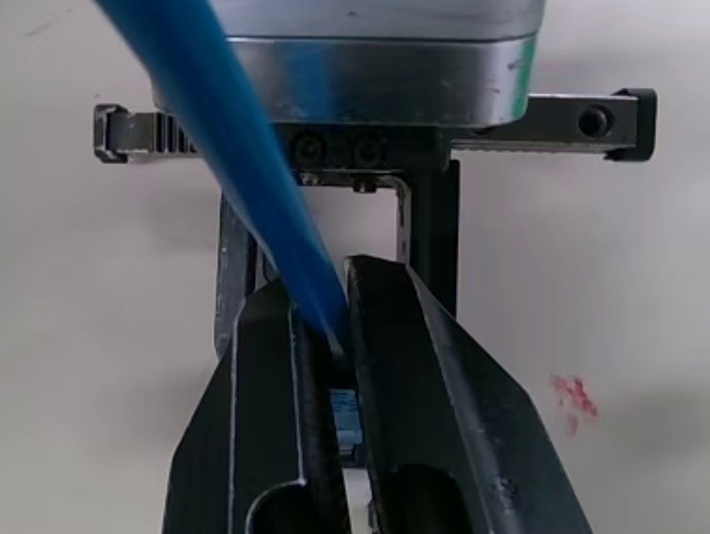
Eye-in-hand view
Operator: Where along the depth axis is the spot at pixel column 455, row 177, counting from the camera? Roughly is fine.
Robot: about 13 centimeters
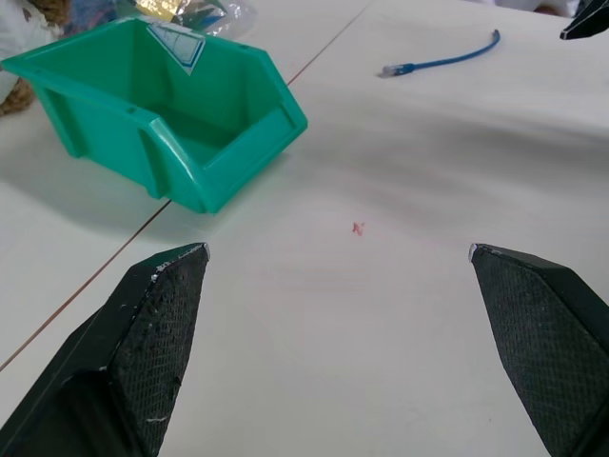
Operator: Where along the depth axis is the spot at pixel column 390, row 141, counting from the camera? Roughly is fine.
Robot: about 33 centimeters
